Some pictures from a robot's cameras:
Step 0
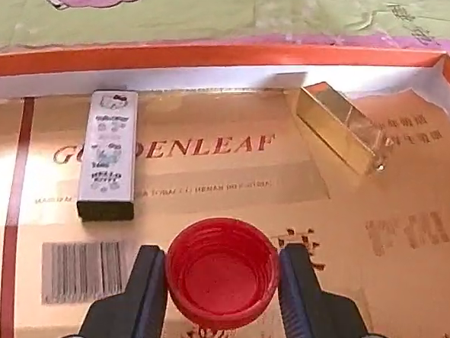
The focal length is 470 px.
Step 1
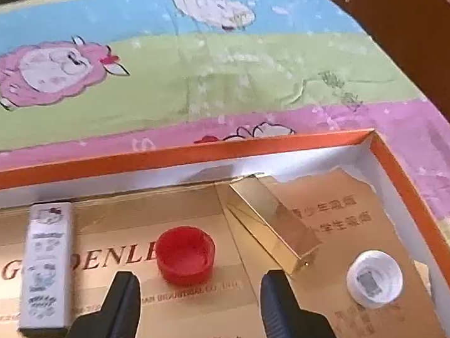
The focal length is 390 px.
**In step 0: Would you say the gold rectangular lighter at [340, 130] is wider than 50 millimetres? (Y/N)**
N

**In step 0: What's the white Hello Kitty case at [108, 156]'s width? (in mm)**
roughly 25 millimetres

